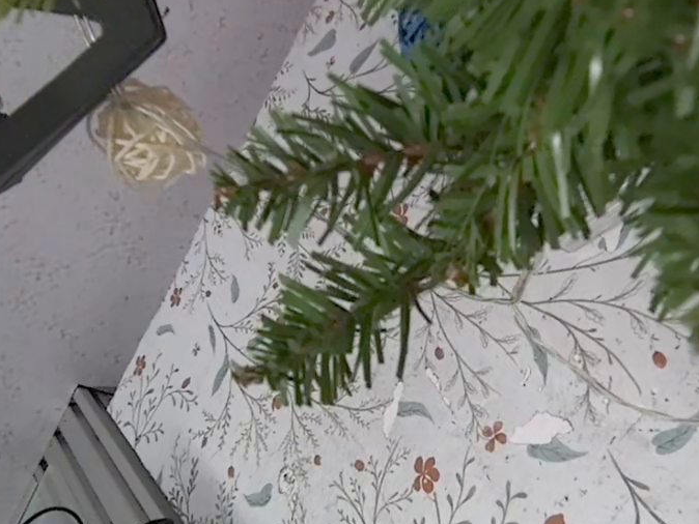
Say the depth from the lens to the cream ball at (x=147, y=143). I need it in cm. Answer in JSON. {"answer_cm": 20.8}
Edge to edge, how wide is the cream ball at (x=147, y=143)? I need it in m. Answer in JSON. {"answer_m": 0.028}
